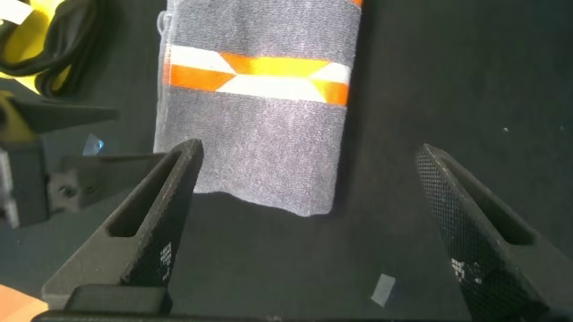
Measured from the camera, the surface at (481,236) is 82 mm away.
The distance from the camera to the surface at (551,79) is 228 mm.
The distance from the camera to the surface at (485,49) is 236 mm.
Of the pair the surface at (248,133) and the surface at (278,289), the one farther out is the surface at (278,289).
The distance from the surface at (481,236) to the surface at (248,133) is 186 mm.
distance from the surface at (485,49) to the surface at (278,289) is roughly 285 mm
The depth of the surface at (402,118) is 253 mm.
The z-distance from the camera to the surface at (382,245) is 268 mm.
